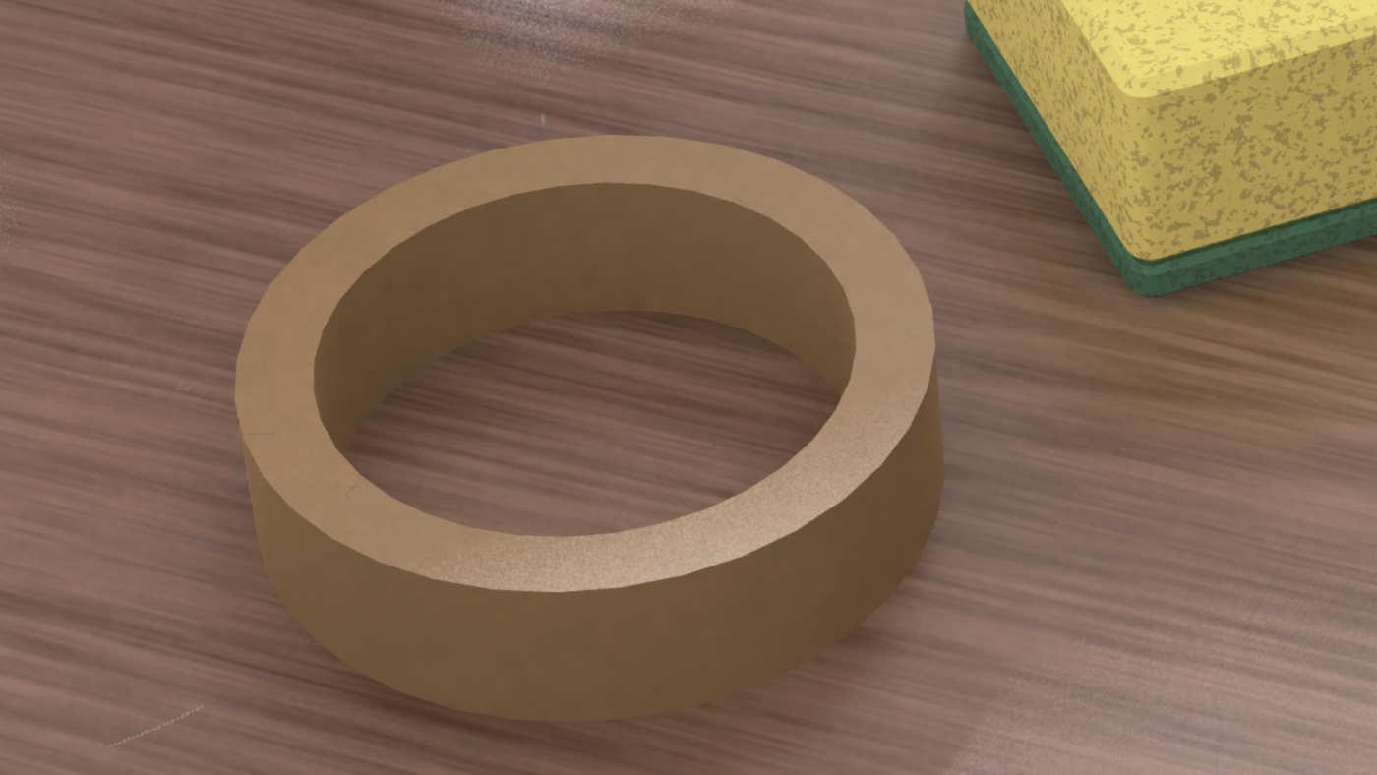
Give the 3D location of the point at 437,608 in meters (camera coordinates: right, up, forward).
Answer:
(-0.034, -0.030, 0.880)

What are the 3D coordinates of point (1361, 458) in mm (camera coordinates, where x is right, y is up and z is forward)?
(94, -10, 916)

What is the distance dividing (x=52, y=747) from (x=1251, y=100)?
0.193m

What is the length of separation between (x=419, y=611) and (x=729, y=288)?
3.43 inches

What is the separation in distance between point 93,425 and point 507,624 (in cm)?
9.4

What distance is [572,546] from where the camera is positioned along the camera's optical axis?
2.883 feet

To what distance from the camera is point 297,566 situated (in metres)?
0.898

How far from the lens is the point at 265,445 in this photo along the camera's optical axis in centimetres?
90.0

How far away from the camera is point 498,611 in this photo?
87.6cm

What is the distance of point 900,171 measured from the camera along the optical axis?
0.973 metres

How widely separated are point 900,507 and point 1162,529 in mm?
39

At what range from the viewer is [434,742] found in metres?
0.887

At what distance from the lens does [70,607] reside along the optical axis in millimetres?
914

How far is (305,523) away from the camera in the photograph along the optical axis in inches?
34.97

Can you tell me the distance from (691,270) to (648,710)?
0.276 feet

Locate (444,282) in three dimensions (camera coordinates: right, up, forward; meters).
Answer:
(-0.035, 0.015, 0.941)

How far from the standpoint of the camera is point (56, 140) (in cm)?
99.5

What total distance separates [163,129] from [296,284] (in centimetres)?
7.7

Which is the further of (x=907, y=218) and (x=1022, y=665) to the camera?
(x=907, y=218)
